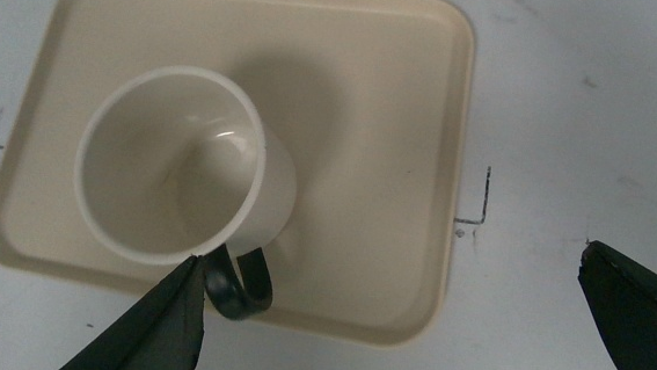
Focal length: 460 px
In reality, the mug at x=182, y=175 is 4.7 inches wide.
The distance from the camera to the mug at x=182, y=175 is 11.9 inches.
